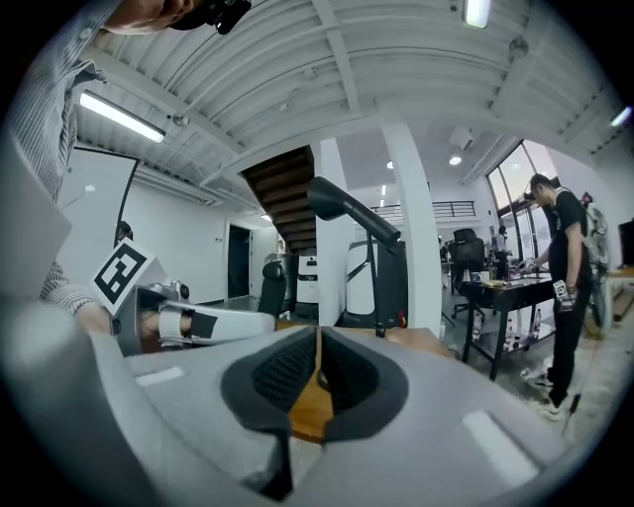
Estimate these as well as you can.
- camera to the surface at (x=229, y=340) distance pls
- Estimated at 0.10 m.
- How do the surface at (x=217, y=296) and the surface at (x=336, y=302) compare, which is closer to the camera?
- That would be the surface at (x=336, y=302).
- How much is the distance from the surface at (x=234, y=329) to the surface at (x=261, y=184)?
- Estimated: 2.82 m.
- Quick one: how much further out is the surface at (x=261, y=184) than the surface at (x=234, y=329)?
- About 2.33 m.
- The surface at (x=228, y=325) vs the surface at (x=265, y=178), which is nearer the lens?
- The surface at (x=228, y=325).
- Measure how far the surface at (x=265, y=178) and the surface at (x=217, y=296) are from each other.
- Just about 2.83 m.
